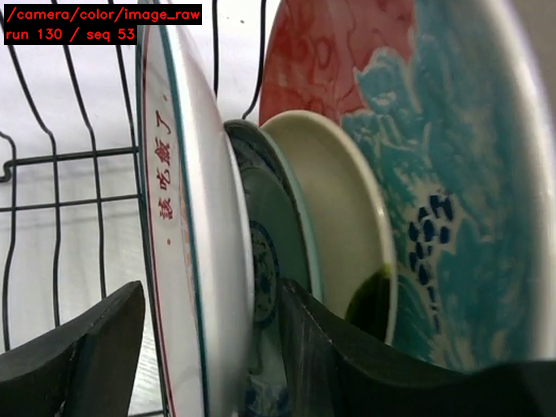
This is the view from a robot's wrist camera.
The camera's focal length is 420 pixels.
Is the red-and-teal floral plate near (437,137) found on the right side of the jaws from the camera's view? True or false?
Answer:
True.
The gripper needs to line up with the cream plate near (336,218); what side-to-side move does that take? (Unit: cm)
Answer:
4.8 to the right
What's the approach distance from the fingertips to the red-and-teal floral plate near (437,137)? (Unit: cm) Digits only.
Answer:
1.9
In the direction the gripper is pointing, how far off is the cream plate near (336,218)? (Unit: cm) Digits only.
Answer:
2.9
